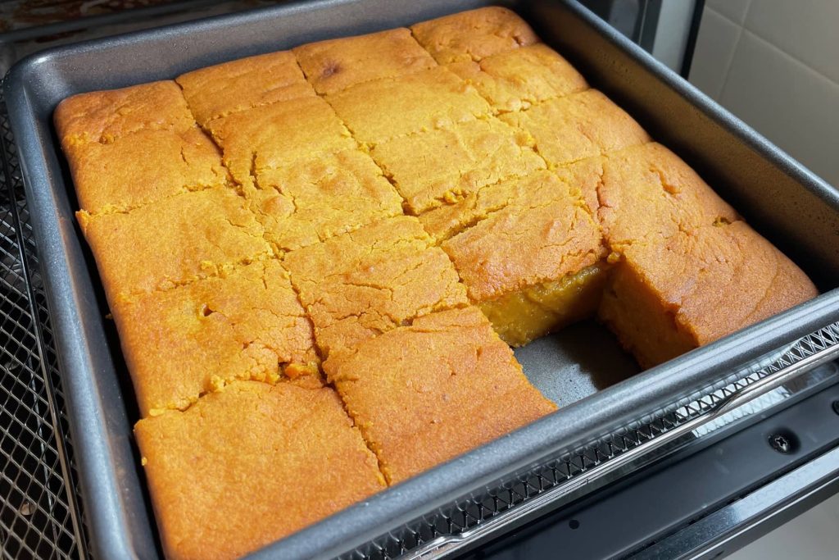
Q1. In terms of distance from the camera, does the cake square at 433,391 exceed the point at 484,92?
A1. no

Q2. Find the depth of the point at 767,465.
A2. 11.9 inches from the camera.

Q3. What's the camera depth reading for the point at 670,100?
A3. Roughly 14.4 inches from the viewpoint.

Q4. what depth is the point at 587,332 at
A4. 13.7 inches or so.

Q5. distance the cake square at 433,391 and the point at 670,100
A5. Approximately 5.8 inches.

